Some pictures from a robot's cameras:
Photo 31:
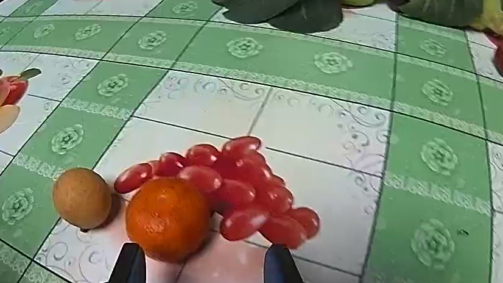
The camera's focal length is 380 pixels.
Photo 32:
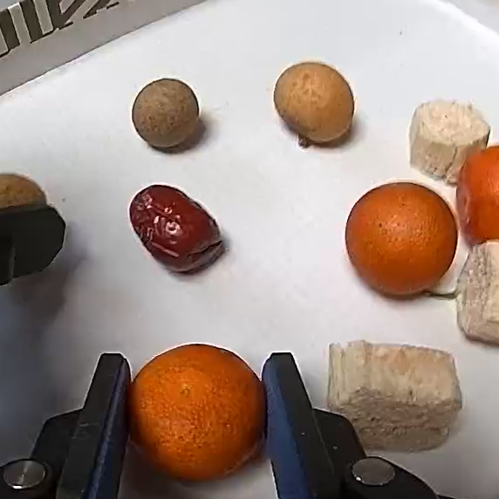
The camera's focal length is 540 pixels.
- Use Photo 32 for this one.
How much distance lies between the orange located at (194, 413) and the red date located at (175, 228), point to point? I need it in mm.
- 55 mm
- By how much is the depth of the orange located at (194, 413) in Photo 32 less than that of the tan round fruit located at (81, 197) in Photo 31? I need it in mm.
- 44 mm
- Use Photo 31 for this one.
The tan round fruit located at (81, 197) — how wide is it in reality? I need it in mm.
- 31 mm
